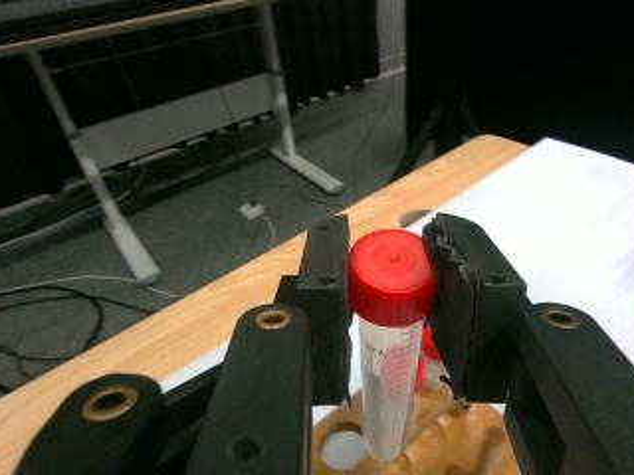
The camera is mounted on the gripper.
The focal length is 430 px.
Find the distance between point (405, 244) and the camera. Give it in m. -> 0.091 m
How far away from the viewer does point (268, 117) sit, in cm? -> 235.2 cm
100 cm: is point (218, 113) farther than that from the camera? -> yes
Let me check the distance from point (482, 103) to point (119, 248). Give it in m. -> 1.346 m
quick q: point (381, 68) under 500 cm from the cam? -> yes
